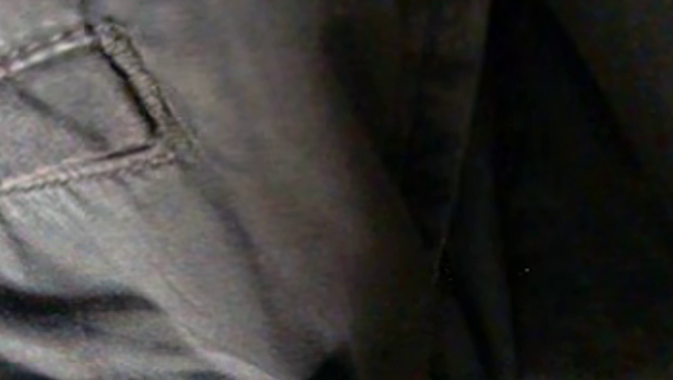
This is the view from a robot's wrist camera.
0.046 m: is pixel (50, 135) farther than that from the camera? Yes.
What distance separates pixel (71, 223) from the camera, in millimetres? It's about 108 mm away.
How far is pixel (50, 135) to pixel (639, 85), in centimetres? approx 9.0 cm
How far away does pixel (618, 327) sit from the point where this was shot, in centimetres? Looks like 8.6 cm.
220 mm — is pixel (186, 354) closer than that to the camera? Yes.
